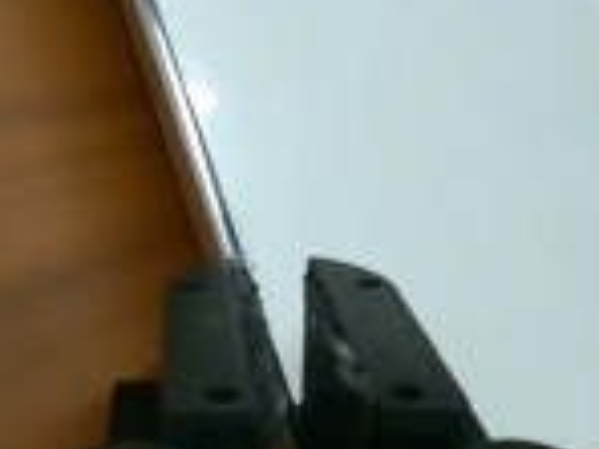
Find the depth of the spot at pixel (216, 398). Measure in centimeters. 8 centimeters
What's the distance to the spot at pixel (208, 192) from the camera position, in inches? 4 inches
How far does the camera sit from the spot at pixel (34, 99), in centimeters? 13 centimeters
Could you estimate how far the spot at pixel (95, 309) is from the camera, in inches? 5 inches
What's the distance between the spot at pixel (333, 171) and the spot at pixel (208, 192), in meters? 0.05 meters
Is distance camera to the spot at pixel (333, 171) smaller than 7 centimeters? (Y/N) N
